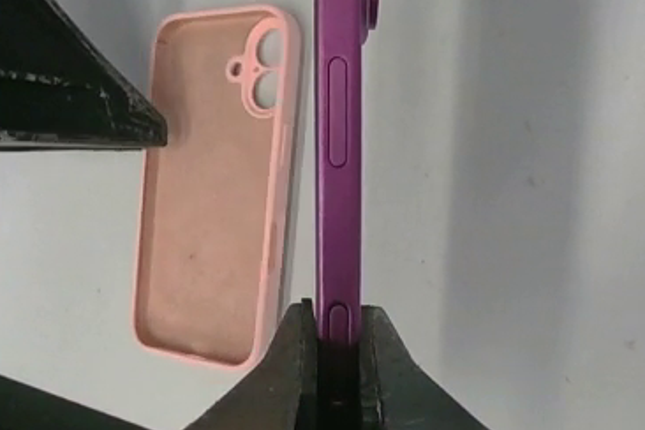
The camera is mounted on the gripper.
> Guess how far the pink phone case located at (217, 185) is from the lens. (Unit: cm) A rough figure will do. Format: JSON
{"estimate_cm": 31}
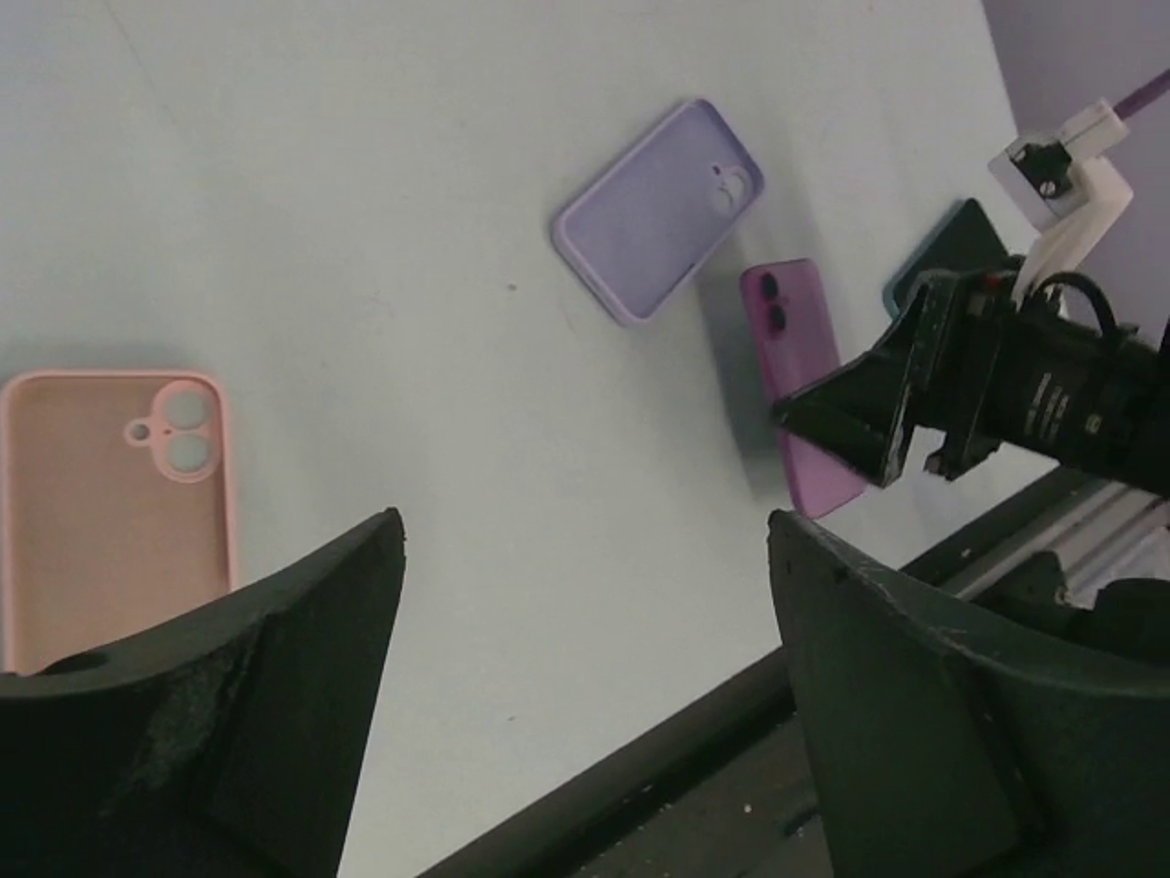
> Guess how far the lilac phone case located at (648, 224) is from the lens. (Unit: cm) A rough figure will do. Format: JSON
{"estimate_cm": 41}
